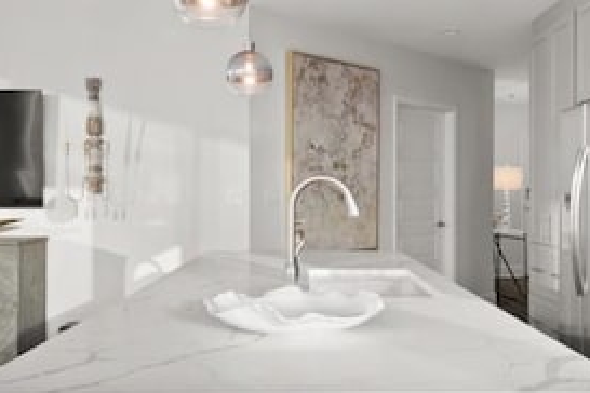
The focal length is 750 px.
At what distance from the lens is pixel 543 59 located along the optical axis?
18.9ft

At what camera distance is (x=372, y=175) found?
262 inches

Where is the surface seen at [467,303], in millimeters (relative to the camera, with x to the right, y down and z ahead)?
(469, 290, 2026)

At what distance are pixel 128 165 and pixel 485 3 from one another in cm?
281

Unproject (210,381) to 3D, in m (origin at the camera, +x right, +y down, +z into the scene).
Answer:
(-0.13, 0.29, 1.19)

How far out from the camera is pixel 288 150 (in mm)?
5946

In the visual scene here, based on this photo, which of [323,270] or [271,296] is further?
[323,270]

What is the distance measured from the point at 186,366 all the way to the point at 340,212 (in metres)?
5.28

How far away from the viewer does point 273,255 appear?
3664mm

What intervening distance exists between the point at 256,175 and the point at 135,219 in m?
1.19

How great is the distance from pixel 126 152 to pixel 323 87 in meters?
2.01

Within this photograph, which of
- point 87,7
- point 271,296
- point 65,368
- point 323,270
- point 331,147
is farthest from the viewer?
point 331,147

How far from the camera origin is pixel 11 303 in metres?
4.49

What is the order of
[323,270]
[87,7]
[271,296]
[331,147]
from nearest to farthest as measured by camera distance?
1. [271,296]
2. [323,270]
3. [87,7]
4. [331,147]

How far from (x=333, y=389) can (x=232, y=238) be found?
12.7 feet

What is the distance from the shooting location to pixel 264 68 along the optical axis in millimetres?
3795

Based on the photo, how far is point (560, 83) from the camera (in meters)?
5.30

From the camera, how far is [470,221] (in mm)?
7701

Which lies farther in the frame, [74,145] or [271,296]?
[74,145]

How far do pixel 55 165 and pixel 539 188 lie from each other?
11.7 ft

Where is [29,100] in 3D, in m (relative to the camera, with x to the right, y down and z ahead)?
(-1.68, -0.61, 4.79)

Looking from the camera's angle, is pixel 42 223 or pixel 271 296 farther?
pixel 42 223

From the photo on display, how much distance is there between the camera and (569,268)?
4.82 m
